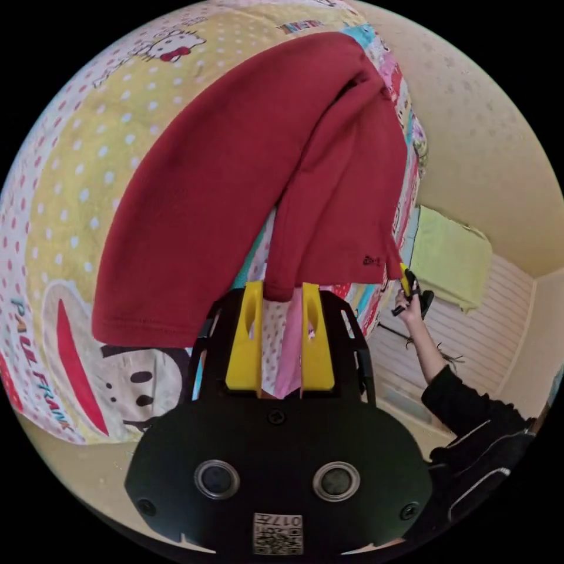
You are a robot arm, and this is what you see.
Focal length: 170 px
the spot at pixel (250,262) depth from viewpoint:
18.1 cm
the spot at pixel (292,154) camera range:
15.3 cm
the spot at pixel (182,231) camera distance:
11.1 cm
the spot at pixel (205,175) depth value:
10.5 cm
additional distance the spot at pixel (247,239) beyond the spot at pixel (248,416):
11.2 cm
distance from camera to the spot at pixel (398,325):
209.0 cm
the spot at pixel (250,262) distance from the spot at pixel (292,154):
13.6 cm
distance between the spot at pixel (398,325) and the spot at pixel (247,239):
266.2 cm
